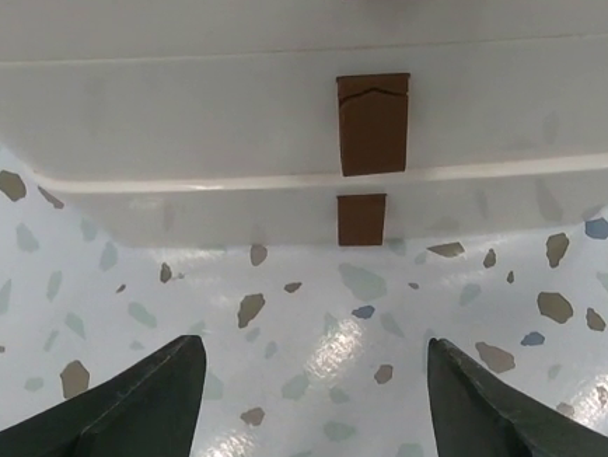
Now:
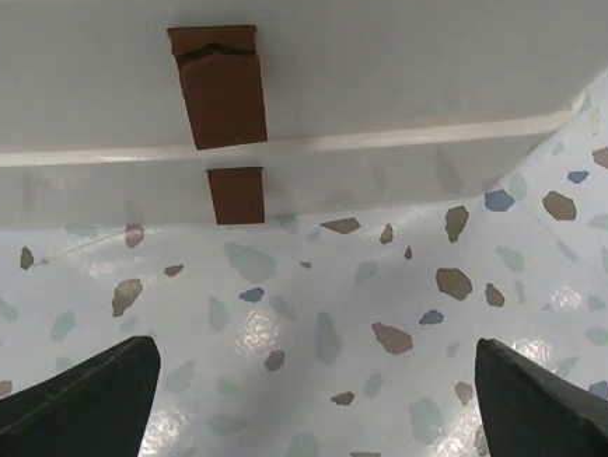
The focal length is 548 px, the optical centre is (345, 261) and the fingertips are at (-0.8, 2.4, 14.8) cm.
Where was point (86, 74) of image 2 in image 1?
[256, 115]
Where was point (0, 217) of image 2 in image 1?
[145, 237]
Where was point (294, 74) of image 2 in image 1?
[434, 113]
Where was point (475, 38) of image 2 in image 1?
[595, 80]
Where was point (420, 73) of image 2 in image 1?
[539, 111]
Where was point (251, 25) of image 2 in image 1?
[406, 73]
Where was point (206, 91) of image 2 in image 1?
[359, 127]
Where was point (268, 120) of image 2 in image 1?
[408, 152]
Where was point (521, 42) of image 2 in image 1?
out of view
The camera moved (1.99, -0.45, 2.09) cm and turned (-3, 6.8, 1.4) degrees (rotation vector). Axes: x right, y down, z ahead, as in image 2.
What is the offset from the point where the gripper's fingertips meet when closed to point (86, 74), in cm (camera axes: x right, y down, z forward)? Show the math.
Same point in image 1: (256, 115)
Lens distortion: small
With the camera's turn undone = (256, 115) rotated by (3, -6.8, -1.4) degrees = (182, 82)
Shift in x = 182 − 86 = 96 px
Pixels from centre = 182 − 345 = -163 px
Depth = (focal length × move right − pixels from centre × move ahead) ÷ shift = (548 × 1.99 − (-163) × 2.09) ÷ 96 = (1090.52 − (-340.67)) ÷ 96 = 1431.19 ÷ 96 = 14.9 cm
Right of the camera = (x − centre x) × depth ÷ focal length = (86 − 345) × 14.9 ÷ 548 = -7.0 cm
Down from the camera = (y − centre y) × depth ÷ focal length = (74 − 261) × 14.9 ÷ 548 = -5.1 cm
From the fingertips = (right, down, depth) − fingertips = (-7.0, -5.1, 14.9) − (-0.8, 2.4, 14.8) = (-6.2, -7.5, 0.1) cm
Between the fingers? no
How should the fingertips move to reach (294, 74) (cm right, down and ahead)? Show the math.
Same point in image 1: (434, 113)
Lens distortion: small
With the camera's turn undone = (434, 113) rotated by (3, -6.8, -1.4) degrees = (365, 82)
Shift in x = 365 − 294 = 71 px
Pixels from centre = 365 − 345 = 20 px
Depth = (focal length × move right − pixels from centre × move ahead) ÷ shift = (548 × 1.99 − 20 × 2.09) ÷ 71 = (1090.52 − 41.8) ÷ 71 = 1048.72 ÷ 71 = 14.8 cm
Right of the camera = (x − centre x) × depth ÷ focal length = (294 − 345) × 14.8 ÷ 548 = -1.4 cm
Down from the camera = (y − centre y) × depth ÷ focal length = (74 − 261) × 14.8 ÷ 548 = -5.1 cm
From the fingertips = (right, down, depth) − fingertips = (-1.4, -5.1, 14.8) − (-0.8, 2.4, 14.8) = (-0.6, -7.5, 0.0) cm
Between the fingers? no
